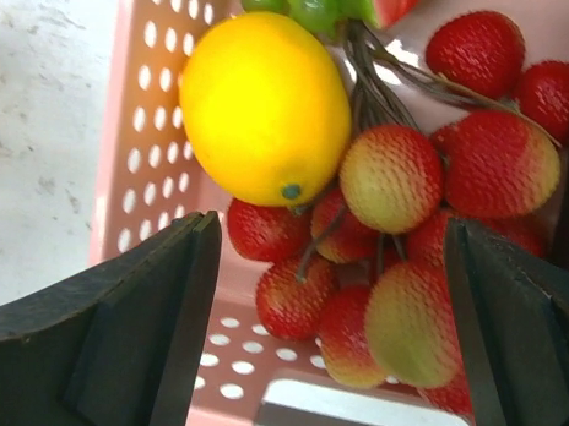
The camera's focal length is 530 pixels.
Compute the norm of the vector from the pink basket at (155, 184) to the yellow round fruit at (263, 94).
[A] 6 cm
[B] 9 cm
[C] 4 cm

[A] 6 cm

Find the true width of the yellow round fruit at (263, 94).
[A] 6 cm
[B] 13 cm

[A] 6 cm

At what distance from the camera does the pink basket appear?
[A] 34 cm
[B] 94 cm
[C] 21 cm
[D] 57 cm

[C] 21 cm

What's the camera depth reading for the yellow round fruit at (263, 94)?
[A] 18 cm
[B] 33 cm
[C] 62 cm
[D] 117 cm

[A] 18 cm

